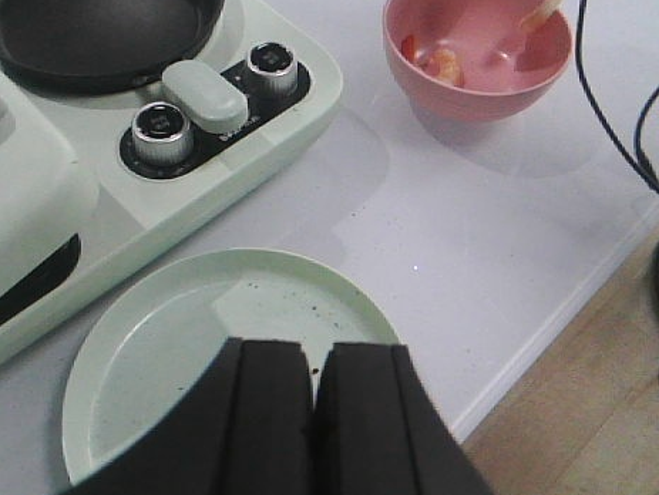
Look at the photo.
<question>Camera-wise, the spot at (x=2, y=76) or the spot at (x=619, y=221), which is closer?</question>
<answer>The spot at (x=2, y=76).</answer>
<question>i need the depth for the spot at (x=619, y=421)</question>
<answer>About 122.0 cm.</answer>
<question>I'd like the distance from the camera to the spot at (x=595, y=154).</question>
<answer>About 51.5 cm.</answer>
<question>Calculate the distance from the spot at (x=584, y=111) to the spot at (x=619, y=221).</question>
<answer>About 10.2 cm.</answer>
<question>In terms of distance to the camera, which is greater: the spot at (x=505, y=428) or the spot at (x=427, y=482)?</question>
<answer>The spot at (x=505, y=428).</answer>
